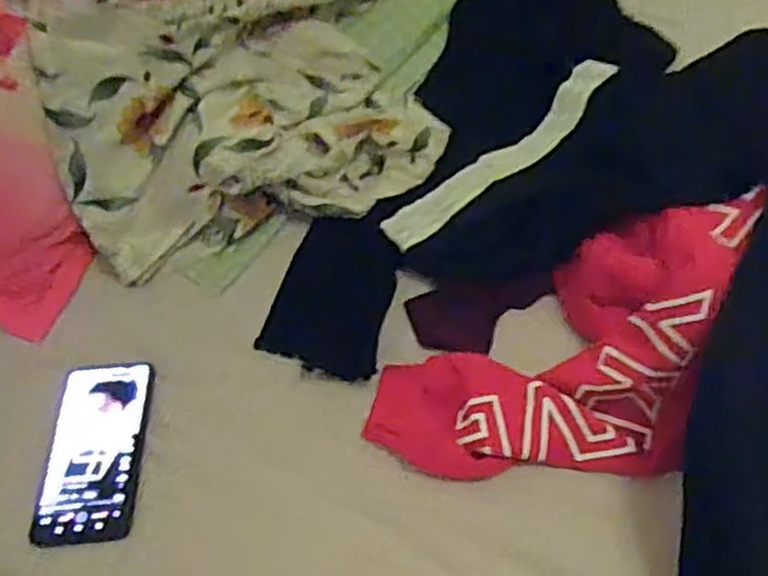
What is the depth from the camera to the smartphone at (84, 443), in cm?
66.5
